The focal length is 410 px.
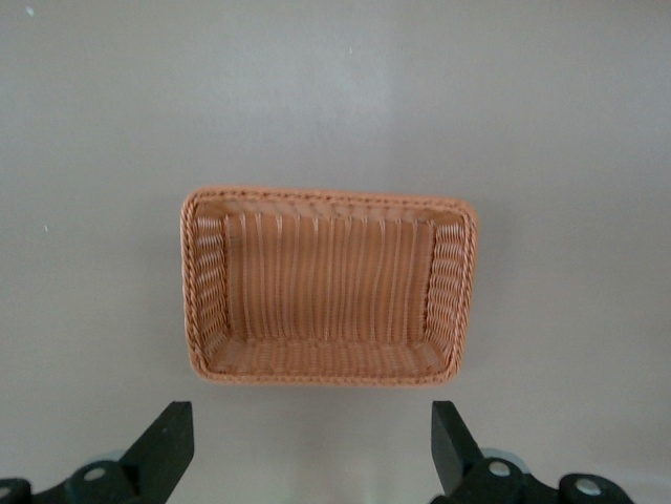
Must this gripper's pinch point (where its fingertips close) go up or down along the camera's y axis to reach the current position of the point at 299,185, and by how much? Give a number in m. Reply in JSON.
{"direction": "up", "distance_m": 0.153}

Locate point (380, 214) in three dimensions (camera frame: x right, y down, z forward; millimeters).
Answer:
(52, -52, 509)

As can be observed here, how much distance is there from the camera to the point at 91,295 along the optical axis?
53.2 cm

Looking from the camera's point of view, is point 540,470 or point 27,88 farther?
point 540,470

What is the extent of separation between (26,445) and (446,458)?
0.69 metres

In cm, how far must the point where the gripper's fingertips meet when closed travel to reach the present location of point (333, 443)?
49.7

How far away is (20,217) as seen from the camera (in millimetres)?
502

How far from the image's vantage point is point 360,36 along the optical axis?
47.8 centimetres

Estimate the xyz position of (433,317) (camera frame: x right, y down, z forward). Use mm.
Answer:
(130, 84, 560)

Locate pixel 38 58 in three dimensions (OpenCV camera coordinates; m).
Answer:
(-0.344, -0.227, 0.462)

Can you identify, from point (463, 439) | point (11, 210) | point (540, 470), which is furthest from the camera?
point (540, 470)

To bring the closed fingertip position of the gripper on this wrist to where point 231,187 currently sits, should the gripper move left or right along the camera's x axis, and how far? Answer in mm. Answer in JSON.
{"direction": "left", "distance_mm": 110}

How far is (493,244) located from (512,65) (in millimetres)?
225

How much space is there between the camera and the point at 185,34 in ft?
1.53

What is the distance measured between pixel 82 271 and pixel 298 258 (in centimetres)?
28.1

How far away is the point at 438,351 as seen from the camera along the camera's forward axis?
1.793ft

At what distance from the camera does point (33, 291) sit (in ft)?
1.72

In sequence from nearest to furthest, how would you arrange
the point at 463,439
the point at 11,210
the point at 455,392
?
1. the point at 463,439
2. the point at 11,210
3. the point at 455,392

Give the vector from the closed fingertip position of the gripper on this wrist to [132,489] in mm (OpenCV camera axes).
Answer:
(-41, -4, -63)

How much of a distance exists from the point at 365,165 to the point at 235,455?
1.516 ft

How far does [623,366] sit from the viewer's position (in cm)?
61.1

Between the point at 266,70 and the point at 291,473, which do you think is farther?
the point at 291,473

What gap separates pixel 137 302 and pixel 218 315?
112 mm

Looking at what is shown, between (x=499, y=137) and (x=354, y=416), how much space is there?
0.44 meters

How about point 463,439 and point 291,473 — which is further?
point 291,473

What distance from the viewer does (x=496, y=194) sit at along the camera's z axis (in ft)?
1.75

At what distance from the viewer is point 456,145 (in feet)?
1.69
